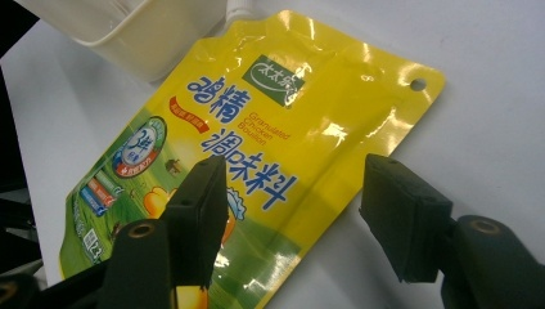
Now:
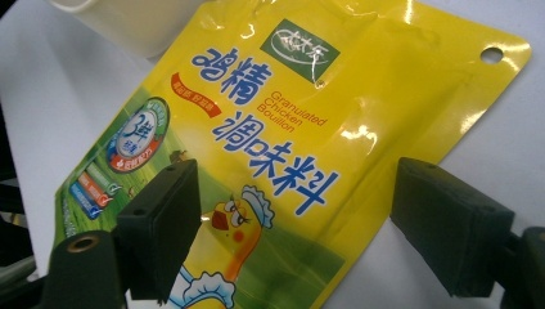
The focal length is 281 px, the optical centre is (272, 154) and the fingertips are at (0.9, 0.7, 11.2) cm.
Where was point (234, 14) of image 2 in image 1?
[223, 49]
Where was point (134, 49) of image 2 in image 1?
[138, 74]
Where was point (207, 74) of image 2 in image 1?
[199, 97]
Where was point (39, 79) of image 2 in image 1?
[50, 98]
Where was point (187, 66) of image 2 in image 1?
[183, 91]
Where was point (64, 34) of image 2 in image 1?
[74, 58]
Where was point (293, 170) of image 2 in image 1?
[262, 174]
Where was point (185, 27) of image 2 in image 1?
[183, 59]
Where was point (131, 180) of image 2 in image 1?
[133, 184]
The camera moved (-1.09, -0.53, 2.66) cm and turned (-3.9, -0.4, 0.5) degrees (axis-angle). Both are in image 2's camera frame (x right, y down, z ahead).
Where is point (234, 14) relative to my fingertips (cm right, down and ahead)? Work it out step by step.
Same point in image 1: (223, 49)
Lens distortion: small
With the camera's turn undone = (223, 49) rotated by (3.9, 0.4, -0.5) degrees = (223, 27)
Disparity in y = 27 − 14 = 13 px
Pixels from centre = 27 − 154 = -127 px
Depth = (focal length × move down − pixels from centre × move ahead) ÷ disparity = (281 × (-0.53) − (-127) × 2.66) ÷ 13 = (-148.93 − (-337.82)) ÷ 13 = 188.89 ÷ 13 = 14.5 cm
Right of the camera = (x − centre x) × depth ÷ focal length = (234 − 272) × 14.5 ÷ 281 = -2.0 cm
Down from the camera = (y − centre y) × depth ÷ focal length = (14 − 154) × 14.5 ÷ 281 = -7.2 cm
From the fingertips = (right, down, depth) − fingertips = (-2.0, -7.2, 14.5) − (0.9, 0.7, 11.2) = (-2.9, -7.9, 3.3) cm
Is that point where the fingertips would close? no
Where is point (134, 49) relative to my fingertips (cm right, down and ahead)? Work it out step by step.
Same point in image 1: (138, 74)
Lens distortion: small
With the camera's turn undone = (138, 74) rotated by (3.9, 0.4, -0.5) degrees = (137, 54)
Disparity in y = 54 − 49 = 5 px, too small to triangulate
Estimated depth ≈ 16.9 cm
Right of the camera = (x − centre x) × depth ÷ focal length = (134 − 272) × 16.9 ÷ 281 = -8.3 cm
Down from the camera = (y − centre y) × depth ÷ focal length = (49 − 154) × 16.9 ÷ 281 = -6.3 cm
From the fingertips = (right, down, depth) − fingertips = (-8.3, -6.3, 16.9) − (0.9, 0.7, 11.2) = (-9.2, -7.0, 5.7) cm
Is that point where the fingertips would close? no
